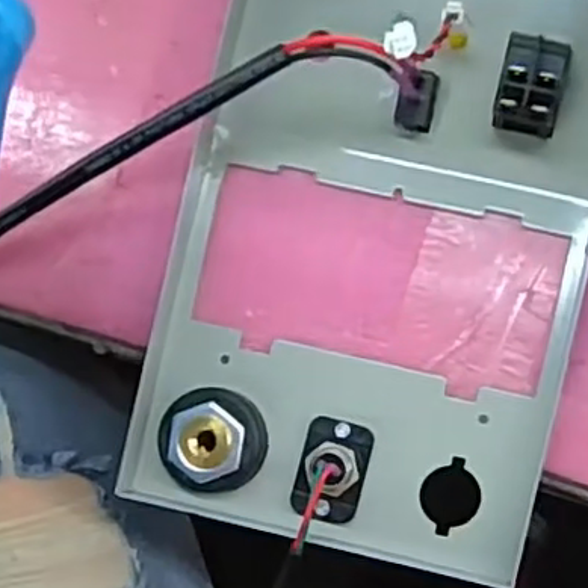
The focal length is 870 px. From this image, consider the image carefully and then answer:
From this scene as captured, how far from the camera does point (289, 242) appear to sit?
0.342 m

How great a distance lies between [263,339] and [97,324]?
64 millimetres

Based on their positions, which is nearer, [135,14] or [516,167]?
[516,167]

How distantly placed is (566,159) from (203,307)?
0.144 meters

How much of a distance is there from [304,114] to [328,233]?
0.144 feet

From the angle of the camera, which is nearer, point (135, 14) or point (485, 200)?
point (485, 200)

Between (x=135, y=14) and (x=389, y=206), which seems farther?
(x=135, y=14)

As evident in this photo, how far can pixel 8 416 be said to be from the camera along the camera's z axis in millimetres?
385

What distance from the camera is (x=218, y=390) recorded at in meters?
0.332

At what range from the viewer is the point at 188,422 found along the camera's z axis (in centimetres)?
32.0

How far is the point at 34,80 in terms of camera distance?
37.0cm

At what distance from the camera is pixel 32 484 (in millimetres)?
377

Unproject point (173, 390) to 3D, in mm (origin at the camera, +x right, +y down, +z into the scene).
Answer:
(-45, 37, 336)

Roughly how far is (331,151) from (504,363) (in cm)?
10.1

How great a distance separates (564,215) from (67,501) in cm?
23.7

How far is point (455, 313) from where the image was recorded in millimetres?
324

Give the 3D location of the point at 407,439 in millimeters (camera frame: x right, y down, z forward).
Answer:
(42, 54, 317)

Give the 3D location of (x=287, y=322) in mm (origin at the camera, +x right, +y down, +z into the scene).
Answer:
(-2, 12, 336)

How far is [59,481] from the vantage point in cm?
38.0

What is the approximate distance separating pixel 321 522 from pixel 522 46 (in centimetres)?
17.9

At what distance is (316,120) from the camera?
1.125 ft
